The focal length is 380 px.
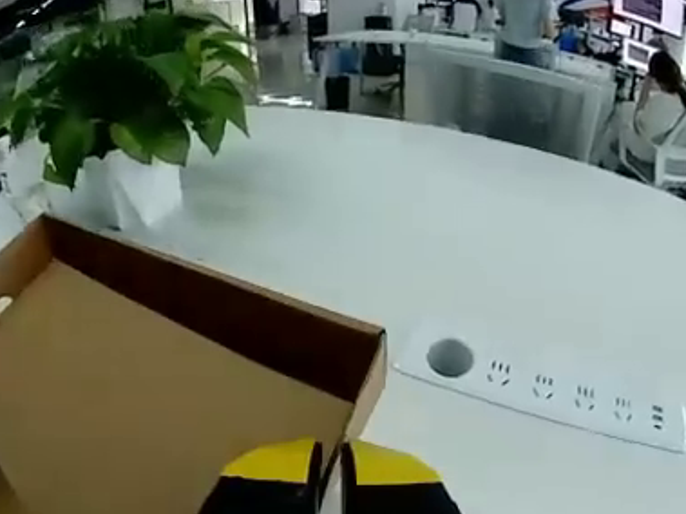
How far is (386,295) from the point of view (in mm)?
378

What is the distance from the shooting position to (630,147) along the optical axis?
167.8 cm

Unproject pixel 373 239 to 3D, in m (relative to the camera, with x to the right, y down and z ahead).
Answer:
(0.037, -0.020, 0.454)

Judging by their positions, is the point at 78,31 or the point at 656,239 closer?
the point at 78,31

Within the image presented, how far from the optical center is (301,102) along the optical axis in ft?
13.400

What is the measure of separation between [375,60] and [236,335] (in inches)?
171.45

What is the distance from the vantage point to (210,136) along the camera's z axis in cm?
47.8

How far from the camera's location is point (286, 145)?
71.4 centimetres

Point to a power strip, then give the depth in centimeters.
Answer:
(542, 386), 28.2 centimeters

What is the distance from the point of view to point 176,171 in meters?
0.515

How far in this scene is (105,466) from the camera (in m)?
0.137

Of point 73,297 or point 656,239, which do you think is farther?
point 656,239

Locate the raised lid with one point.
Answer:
(122, 375)

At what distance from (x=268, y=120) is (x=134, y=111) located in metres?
0.514

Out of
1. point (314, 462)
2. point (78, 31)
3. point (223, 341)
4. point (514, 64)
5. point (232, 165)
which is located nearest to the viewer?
point (314, 462)

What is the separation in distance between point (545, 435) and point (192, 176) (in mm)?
629

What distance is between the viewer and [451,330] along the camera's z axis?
0.338 metres

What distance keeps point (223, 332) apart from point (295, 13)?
613.2 cm

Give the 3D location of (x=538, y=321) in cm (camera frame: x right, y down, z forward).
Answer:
(19.4, 6.3, 34.1)
